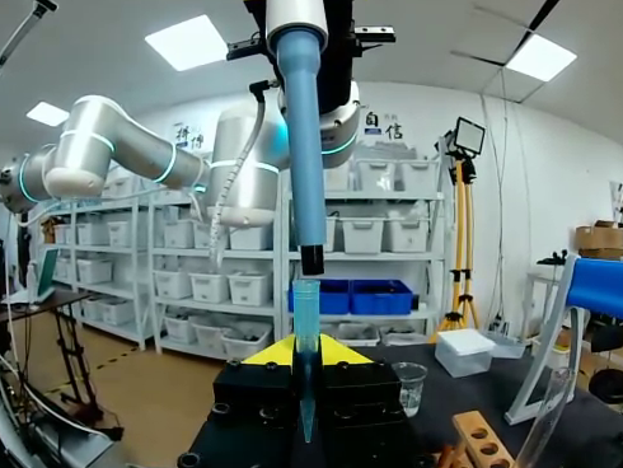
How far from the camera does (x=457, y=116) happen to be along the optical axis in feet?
7.359

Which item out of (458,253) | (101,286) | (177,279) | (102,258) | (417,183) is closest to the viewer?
(458,253)

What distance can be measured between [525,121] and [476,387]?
321.8 centimetres

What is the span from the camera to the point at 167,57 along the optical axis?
5.607 ft

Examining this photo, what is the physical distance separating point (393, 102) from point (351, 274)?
169.9 centimetres

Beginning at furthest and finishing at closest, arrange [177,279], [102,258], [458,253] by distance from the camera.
1. [102,258]
2. [177,279]
3. [458,253]

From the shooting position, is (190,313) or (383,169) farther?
(190,313)

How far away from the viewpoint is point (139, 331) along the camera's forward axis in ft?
6.527

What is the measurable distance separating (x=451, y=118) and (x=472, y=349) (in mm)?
2512

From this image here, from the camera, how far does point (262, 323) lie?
2.044 metres

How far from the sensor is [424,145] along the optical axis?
89.60 inches

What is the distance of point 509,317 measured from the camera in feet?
7.001

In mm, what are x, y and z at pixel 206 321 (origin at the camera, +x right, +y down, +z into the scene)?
(-894, 738, 2081)

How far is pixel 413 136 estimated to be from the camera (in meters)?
2.289

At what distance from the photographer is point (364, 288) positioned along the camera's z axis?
217.2 centimetres

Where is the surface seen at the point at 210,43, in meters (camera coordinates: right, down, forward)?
(-0.809, -1.542, 1.656)

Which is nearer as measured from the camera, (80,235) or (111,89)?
(111,89)

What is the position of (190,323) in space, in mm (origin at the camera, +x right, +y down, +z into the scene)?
(-1024, 751, 2011)

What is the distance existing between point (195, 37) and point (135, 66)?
2.532ft

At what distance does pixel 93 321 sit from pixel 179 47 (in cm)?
286.9

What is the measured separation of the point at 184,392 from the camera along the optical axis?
1431 mm

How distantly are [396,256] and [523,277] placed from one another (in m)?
1.732

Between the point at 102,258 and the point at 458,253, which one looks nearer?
the point at 458,253
